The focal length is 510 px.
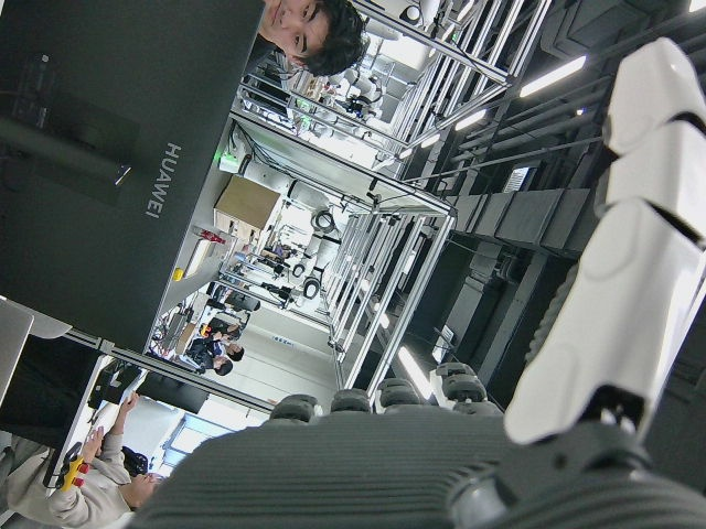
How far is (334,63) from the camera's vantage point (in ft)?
4.315

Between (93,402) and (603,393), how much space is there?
2561mm

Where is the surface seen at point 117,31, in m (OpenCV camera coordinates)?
(-0.308, -0.308, 0.661)

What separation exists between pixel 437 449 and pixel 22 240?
31.54 inches

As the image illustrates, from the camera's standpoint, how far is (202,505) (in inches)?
3.49

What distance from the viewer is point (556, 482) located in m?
0.084

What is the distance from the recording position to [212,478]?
94 millimetres

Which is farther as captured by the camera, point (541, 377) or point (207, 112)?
point (207, 112)

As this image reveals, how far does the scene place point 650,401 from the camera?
89 millimetres

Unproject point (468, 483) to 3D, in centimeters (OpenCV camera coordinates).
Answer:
(2.1, 3.9, 9.3)

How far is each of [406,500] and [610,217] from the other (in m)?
0.069

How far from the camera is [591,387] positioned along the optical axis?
90 mm

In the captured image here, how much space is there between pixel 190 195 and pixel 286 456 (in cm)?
65.7

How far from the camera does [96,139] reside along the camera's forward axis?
0.689 m

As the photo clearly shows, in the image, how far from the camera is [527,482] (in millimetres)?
88

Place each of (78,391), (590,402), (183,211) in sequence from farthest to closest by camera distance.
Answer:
(78,391) > (183,211) > (590,402)

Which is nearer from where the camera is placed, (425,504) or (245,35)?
(425,504)

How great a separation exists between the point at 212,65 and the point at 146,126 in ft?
0.395

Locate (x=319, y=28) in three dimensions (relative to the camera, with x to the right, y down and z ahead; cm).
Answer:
(-8.4, -57.2, 121.4)

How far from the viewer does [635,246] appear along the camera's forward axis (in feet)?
0.317

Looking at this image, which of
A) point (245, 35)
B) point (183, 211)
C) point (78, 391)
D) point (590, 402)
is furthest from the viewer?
point (78, 391)

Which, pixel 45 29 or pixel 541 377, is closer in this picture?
pixel 541 377

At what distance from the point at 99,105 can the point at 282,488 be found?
719 millimetres
